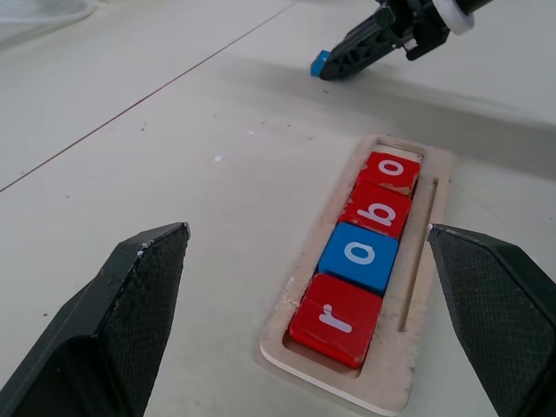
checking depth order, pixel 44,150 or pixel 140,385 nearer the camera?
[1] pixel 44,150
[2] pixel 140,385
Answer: 2
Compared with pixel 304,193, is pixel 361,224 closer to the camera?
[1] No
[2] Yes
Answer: 2
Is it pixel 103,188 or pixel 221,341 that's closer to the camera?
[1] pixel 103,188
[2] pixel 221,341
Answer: 2
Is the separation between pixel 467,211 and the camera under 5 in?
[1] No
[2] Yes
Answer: 1
